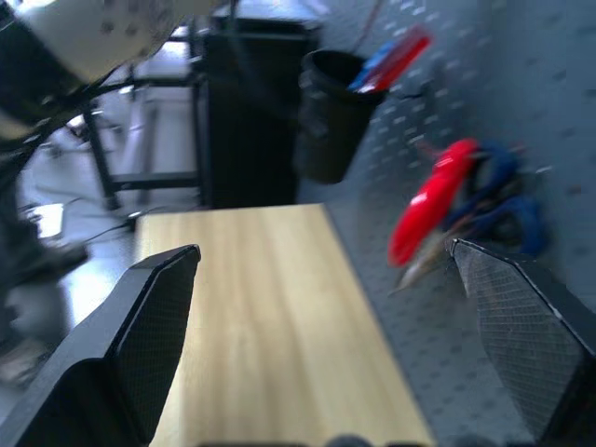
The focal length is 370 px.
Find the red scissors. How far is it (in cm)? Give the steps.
Position in the image: (429, 207)
Opposite edges: (391, 265), (472, 140)
Span in the image = √((472 − 391)² + (265 − 140)²) = 149 px
Real span ≈ 8.6 cm
Depth = focal length × real span ÷ span in the image = 370 × 8.6 ÷ 149 = 21.4 cm
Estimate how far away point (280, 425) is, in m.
0.348
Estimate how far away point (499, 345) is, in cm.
8.4
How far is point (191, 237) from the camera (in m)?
0.533
